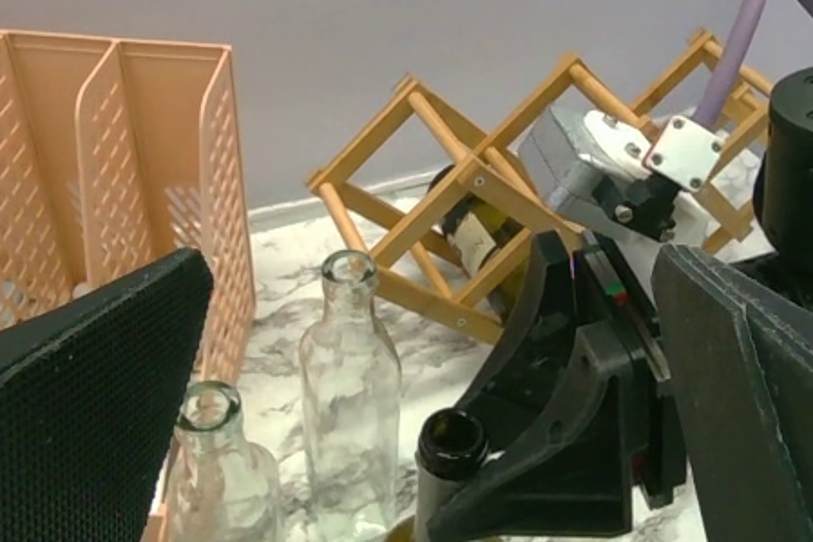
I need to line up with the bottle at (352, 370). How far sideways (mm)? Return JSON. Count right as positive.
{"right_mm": -58}
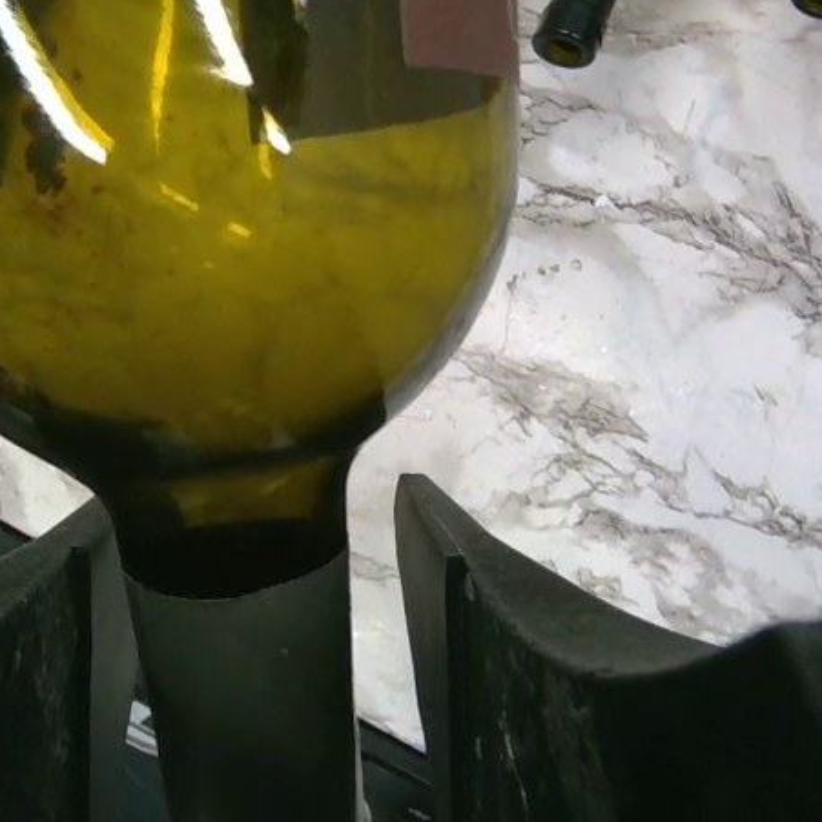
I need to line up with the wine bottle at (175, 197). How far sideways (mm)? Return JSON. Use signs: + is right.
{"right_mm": -7}
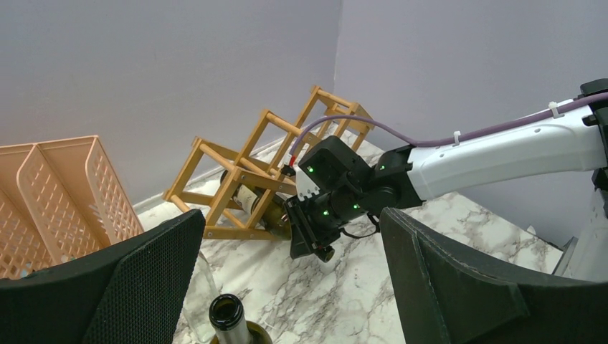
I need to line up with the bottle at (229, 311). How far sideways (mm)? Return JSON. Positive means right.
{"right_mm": -60}
